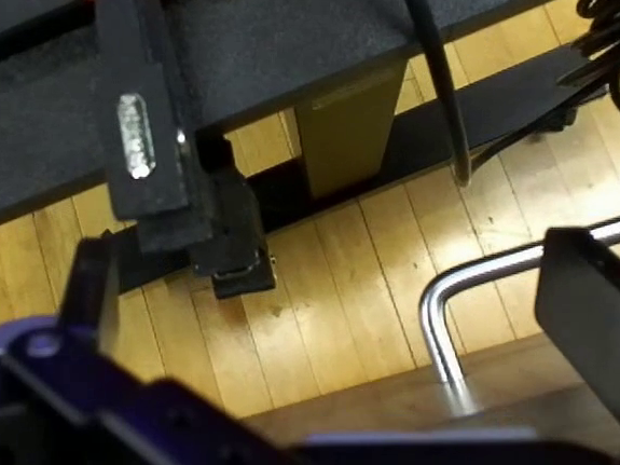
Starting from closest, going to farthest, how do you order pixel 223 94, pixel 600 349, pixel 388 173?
pixel 600 349, pixel 223 94, pixel 388 173

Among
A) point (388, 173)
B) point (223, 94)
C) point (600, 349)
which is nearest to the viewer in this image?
point (600, 349)

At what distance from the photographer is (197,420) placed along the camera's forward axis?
0.305 feet

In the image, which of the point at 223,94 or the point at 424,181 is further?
the point at 424,181

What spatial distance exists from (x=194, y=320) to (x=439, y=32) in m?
0.88

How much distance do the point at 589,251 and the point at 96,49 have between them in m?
0.13

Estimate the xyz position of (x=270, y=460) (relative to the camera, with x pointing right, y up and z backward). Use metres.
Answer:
(-0.005, -0.025, -0.088)

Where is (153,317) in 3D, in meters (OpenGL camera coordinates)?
(-0.210, -0.115, -1.050)

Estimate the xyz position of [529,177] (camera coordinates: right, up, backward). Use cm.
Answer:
(27.7, 7.3, -107.6)

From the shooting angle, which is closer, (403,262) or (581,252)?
(581,252)

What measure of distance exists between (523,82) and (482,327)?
32.7cm

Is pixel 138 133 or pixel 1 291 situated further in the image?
pixel 1 291

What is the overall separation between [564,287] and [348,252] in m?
0.91

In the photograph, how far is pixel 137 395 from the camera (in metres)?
0.10

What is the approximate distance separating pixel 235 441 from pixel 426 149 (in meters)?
0.80

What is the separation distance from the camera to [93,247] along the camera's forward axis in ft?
0.49

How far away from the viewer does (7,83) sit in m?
0.21

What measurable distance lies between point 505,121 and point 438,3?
704 mm

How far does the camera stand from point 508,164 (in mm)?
1078

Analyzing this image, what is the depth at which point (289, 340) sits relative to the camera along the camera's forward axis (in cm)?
105.3

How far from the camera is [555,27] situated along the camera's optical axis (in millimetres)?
1062

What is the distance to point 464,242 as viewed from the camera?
3.501ft

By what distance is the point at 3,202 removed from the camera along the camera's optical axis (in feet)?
0.67
